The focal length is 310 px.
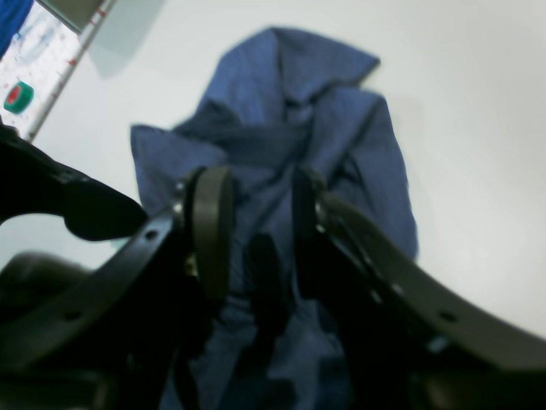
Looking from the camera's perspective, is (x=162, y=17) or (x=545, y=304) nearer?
(x=545, y=304)

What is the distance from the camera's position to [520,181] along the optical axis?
0.171 m

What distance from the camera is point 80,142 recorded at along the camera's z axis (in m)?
0.358

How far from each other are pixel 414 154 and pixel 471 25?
0.321 ft

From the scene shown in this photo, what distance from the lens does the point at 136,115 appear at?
0.328m

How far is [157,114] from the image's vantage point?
31.4cm

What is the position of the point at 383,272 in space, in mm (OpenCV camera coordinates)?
(23, 14, 66)

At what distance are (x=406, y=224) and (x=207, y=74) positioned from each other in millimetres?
228

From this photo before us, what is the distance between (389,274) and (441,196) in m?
0.144

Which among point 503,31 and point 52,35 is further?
point 52,35

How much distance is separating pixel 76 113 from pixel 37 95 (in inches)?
4.01

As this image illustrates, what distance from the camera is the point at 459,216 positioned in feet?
0.587

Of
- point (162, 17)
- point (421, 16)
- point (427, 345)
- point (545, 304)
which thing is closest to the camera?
point (427, 345)

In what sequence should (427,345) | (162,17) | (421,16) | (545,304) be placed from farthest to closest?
1. (162,17)
2. (421,16)
3. (545,304)
4. (427,345)

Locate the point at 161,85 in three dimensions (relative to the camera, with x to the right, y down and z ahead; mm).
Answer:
(-115, -124, 324)

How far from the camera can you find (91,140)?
35.0 cm

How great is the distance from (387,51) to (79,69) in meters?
0.382

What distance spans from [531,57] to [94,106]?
409 millimetres

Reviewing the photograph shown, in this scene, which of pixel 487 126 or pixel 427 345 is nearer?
pixel 427 345

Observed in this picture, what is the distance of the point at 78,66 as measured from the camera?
1.332 ft

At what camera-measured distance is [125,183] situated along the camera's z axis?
1.012ft

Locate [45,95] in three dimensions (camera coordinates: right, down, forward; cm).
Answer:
(-30.2, -14.5, 41.4)

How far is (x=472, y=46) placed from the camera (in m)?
0.203
